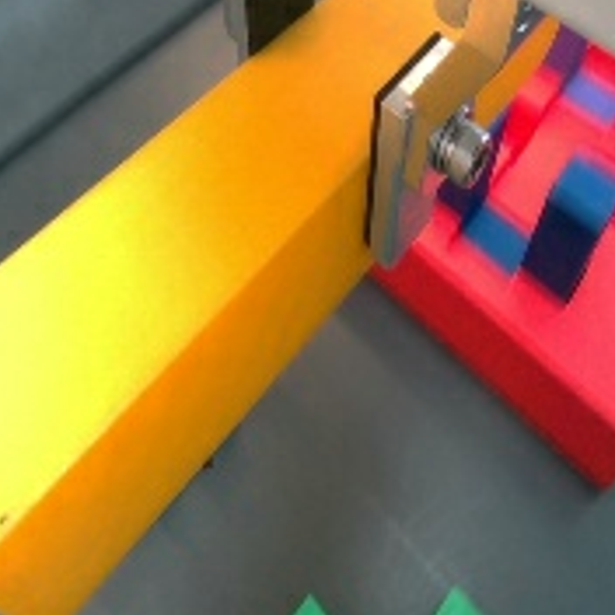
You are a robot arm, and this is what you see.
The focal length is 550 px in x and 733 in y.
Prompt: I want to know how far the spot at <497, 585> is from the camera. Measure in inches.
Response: Approximately 12 inches.

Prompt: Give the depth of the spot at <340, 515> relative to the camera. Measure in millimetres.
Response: 327 millimetres from the camera.

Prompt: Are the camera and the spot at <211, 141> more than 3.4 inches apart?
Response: yes

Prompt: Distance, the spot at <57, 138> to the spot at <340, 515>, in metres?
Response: Roughly 0.33 metres in a straight line.

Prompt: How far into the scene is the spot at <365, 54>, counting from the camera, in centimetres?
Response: 14 centimetres, roughly.

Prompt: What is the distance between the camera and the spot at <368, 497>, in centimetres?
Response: Close to 33 centimetres.

